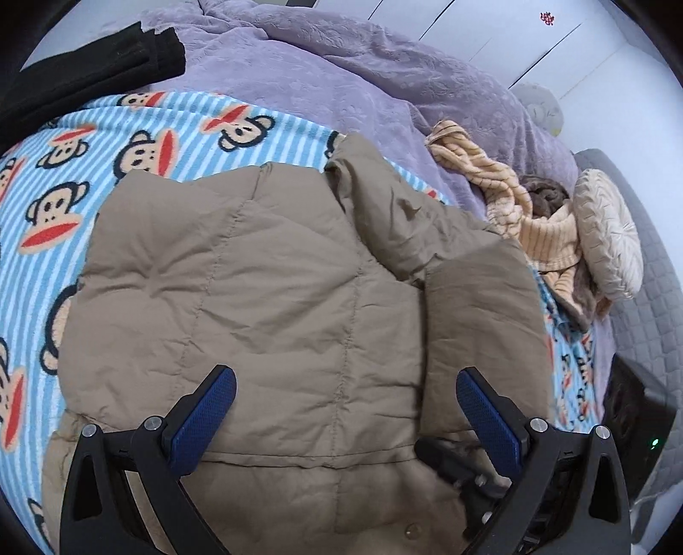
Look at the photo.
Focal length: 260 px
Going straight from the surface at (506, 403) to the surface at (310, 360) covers 11.2 centimeters.
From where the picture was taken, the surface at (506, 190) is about 42.8 centimeters away.
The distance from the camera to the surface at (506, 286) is 17.1 centimeters.
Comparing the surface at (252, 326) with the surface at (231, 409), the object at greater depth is the surface at (252, 326).
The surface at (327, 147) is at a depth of 28.2 centimeters.
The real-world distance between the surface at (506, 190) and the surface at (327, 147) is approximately 37.7 centimeters.
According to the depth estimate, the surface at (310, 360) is 15.4 centimeters from the camera.
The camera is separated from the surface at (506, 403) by 7.6 centimeters.
